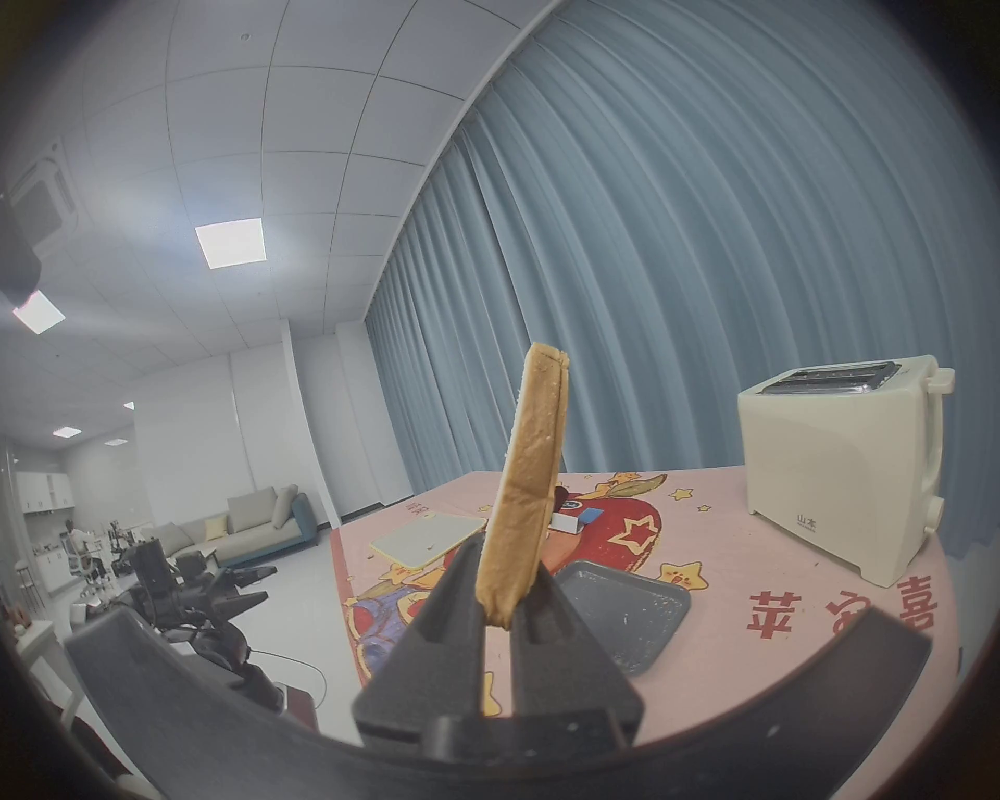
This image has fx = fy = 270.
**The bread at (x=522, y=509) is how far from the camera, in cm? No need to be exact. Just the number.**
7

